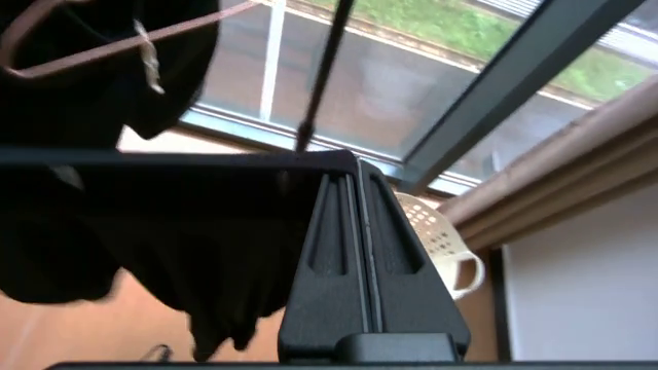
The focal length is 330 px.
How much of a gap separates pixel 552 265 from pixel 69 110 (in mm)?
1476

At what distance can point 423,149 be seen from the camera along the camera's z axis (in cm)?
141.6

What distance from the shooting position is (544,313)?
3.910 ft

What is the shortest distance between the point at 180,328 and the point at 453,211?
1.11 metres

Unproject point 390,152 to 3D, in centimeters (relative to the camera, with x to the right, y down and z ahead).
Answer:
(29.9, -15.5, 159.2)

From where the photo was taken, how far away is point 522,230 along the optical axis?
4.362ft

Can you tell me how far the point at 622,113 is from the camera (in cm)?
73.9

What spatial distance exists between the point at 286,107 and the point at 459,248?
88.6 centimetres

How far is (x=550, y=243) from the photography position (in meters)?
1.25

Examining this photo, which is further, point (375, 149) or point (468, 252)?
point (375, 149)

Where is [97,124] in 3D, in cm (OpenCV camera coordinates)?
(-39.4, -10.3, 56.4)

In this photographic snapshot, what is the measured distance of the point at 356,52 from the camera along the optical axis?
1.13 m

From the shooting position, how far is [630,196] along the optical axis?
0.99 metres

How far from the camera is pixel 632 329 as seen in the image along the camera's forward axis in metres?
0.91

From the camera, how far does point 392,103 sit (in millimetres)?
1311

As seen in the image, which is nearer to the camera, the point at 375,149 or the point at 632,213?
the point at 632,213

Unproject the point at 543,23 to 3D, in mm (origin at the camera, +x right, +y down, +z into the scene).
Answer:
(544, -409, 831)

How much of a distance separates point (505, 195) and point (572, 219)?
0.31 meters

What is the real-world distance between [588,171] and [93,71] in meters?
1.12

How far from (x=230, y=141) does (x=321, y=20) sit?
0.70 metres

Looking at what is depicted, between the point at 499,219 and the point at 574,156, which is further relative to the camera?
the point at 499,219
